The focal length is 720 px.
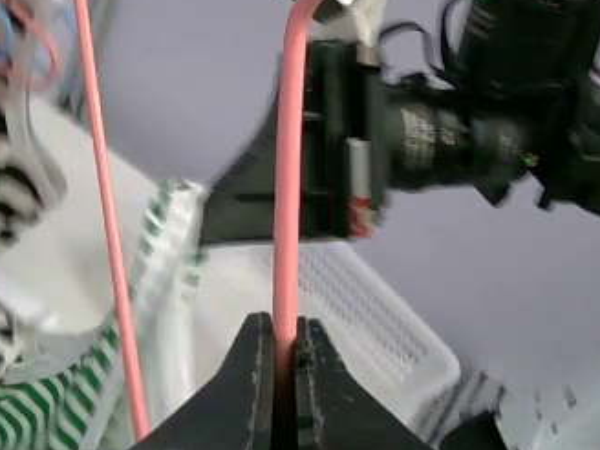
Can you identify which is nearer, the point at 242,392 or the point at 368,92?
the point at 242,392

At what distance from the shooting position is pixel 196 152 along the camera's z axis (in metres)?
1.067

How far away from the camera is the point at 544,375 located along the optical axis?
925 mm

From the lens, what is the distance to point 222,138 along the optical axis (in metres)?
1.037

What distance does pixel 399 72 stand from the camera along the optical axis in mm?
890

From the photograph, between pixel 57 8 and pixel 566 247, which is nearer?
pixel 57 8

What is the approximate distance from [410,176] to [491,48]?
0.077 metres

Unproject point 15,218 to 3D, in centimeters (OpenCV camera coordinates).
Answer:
(-22.5, -0.5, 56.2)

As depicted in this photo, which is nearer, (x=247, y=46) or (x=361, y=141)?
(x=361, y=141)

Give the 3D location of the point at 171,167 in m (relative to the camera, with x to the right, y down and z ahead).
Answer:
(-0.197, -0.088, 1.096)

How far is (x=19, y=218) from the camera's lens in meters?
0.563

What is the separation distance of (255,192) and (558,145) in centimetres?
17.6

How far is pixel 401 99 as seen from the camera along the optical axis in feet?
1.220

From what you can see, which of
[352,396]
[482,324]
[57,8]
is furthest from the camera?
[482,324]

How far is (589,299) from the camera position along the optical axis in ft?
2.850

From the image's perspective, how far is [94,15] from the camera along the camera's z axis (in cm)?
105.2

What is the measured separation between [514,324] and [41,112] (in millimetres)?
728

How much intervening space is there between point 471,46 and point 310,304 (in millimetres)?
551

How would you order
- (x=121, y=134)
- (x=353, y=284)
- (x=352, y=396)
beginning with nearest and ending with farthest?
(x=352, y=396) → (x=353, y=284) → (x=121, y=134)

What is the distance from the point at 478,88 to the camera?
15.11 inches

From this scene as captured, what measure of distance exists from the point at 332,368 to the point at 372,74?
0.866 feet

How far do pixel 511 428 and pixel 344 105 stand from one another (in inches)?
15.47

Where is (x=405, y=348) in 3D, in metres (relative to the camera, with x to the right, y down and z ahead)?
(0.120, 0.141, 0.810)
